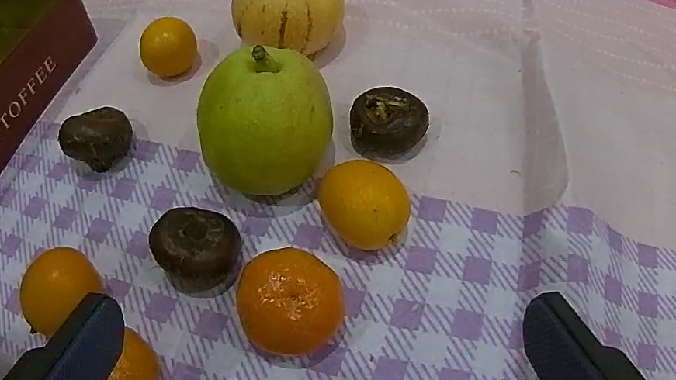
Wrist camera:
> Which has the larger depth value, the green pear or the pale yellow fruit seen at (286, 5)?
The pale yellow fruit
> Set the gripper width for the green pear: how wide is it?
5.9cm
